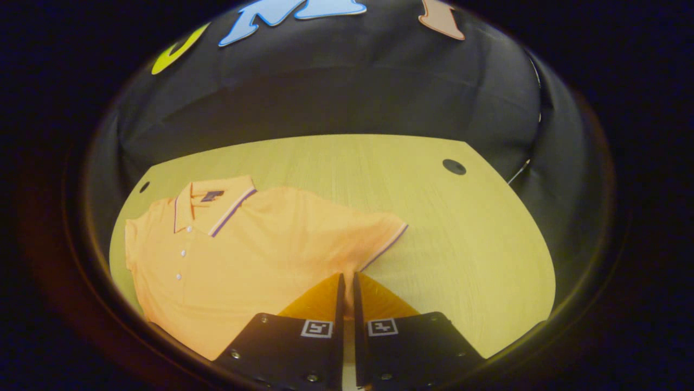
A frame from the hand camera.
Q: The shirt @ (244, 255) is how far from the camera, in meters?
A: Roughly 0.15 meters
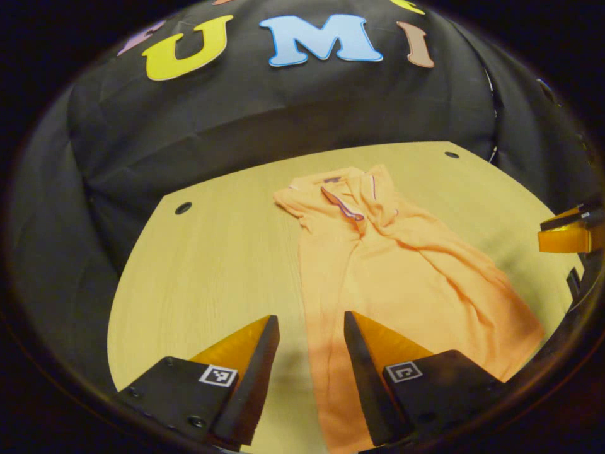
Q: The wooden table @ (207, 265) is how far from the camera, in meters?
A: Roughly 0.33 meters
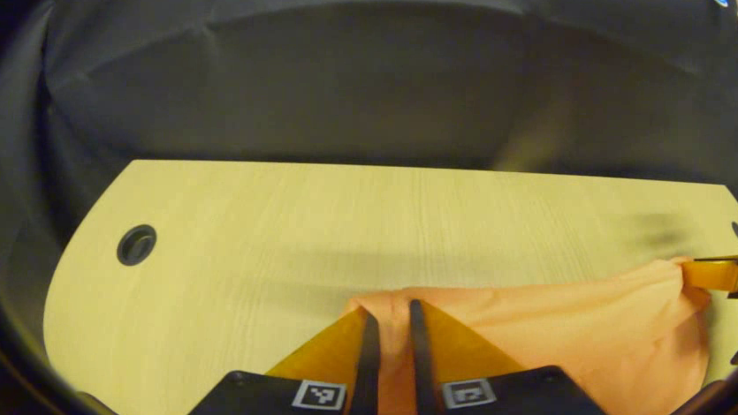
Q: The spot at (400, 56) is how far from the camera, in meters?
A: Roughly 0.23 meters
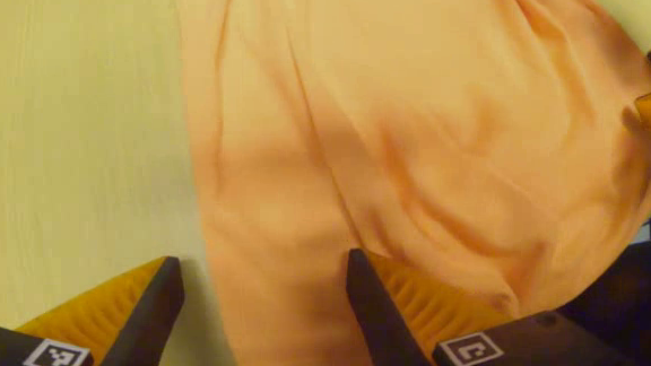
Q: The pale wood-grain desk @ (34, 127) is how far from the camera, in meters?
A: Roughly 0.16 meters
